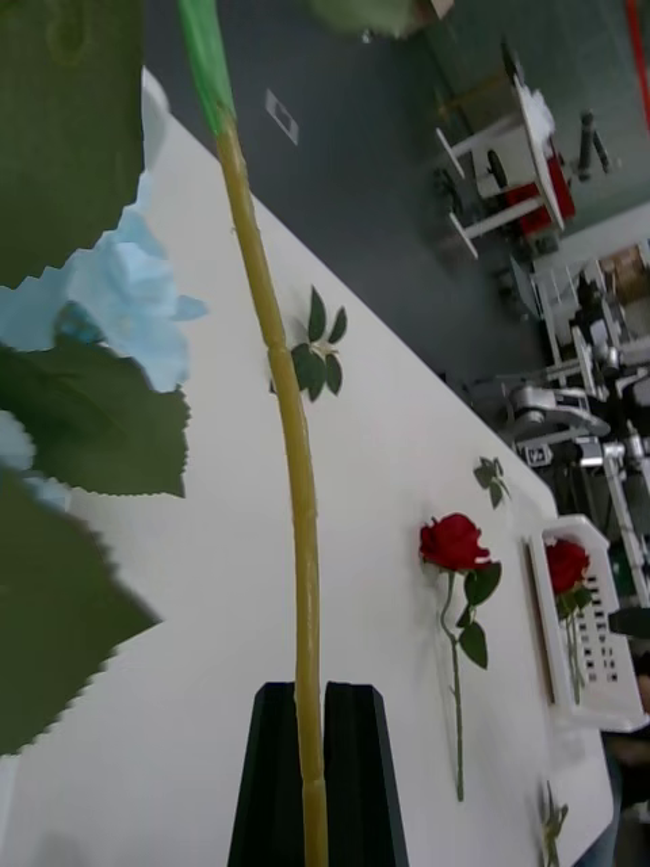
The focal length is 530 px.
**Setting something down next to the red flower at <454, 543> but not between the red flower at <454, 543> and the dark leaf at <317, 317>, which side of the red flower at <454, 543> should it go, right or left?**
Right

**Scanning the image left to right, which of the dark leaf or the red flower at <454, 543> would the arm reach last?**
The red flower

